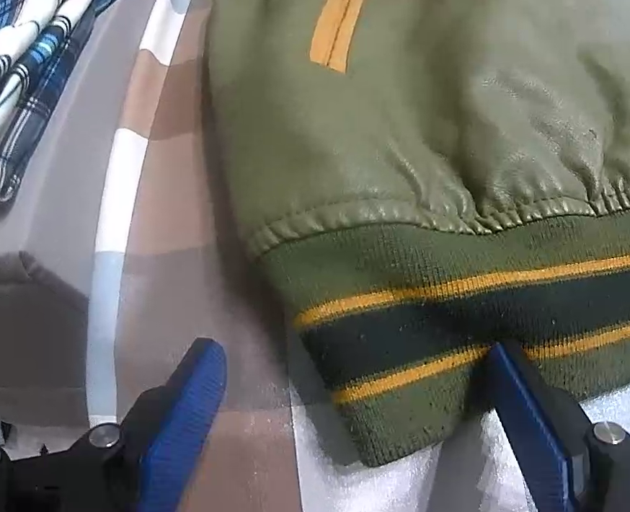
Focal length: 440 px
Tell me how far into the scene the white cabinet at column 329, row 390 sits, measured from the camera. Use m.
No white cabinet in view, so I can't say.
